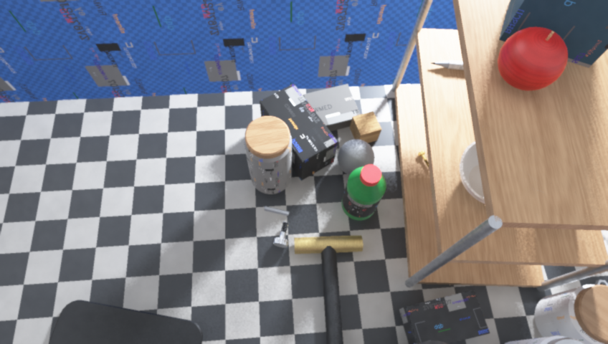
> Camera-to-ball at pixel <355, 155> range, in metres? Round it. Just the number.
0.72
> So how far is the hammer at pixel <330, 275> from the jar at pixel <269, 154>, in metres? Round it. Just the number.
0.21
> distance from camera to the jar at pixel <269, 154>, in metres? Round it. Just the number.
0.62
> Depth reading at the box at pixel <303, 130>, in metres? Round it. Just the number.
0.72
> what depth is the hammer at pixel <330, 275> at
Measure in metres. Round it. Just the number.
0.68
> Less than 0.2 meters from the camera: is that where pixel <471, 237> is? Write 1 for yes and 0 for no.
0
